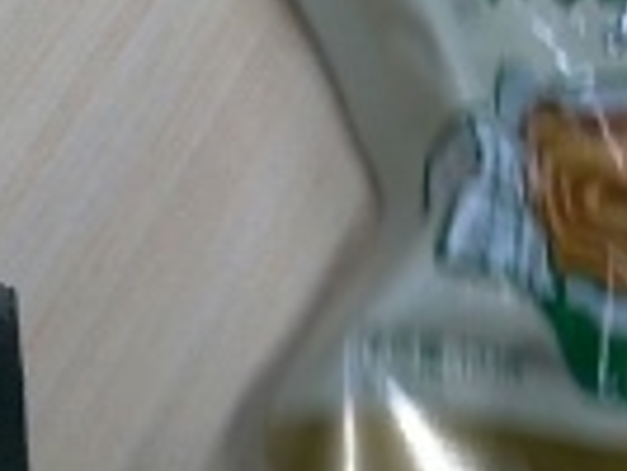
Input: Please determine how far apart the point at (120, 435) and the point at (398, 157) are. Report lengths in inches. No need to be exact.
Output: Approximately 2 in.
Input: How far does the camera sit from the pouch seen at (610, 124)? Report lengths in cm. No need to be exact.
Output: About 15 cm from the camera.
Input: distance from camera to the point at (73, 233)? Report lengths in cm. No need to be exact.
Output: 14 cm or so.
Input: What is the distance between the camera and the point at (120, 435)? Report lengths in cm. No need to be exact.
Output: About 13 cm.
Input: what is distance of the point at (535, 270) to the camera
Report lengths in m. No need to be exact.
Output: 0.14 m from the camera.
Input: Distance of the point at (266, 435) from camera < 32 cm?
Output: yes
